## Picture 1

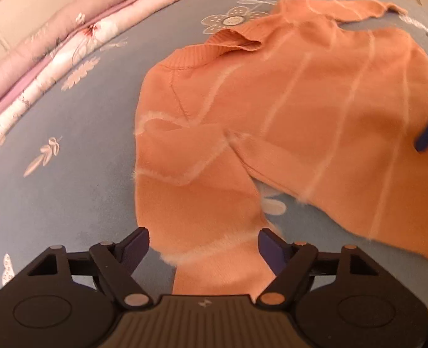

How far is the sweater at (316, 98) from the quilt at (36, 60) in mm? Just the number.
770
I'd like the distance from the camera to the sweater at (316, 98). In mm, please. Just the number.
264
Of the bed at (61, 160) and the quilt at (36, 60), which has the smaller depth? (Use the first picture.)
bed
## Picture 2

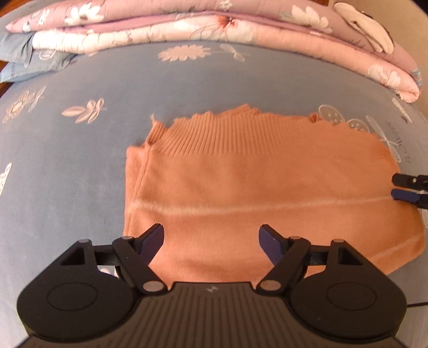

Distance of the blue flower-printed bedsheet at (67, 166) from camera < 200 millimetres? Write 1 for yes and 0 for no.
0
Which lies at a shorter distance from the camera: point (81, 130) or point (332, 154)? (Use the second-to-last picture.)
point (332, 154)
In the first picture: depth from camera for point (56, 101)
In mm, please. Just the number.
515
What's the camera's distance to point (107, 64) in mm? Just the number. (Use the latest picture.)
458
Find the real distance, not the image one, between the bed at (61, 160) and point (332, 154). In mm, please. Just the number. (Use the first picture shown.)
429
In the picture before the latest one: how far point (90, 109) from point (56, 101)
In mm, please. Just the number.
204
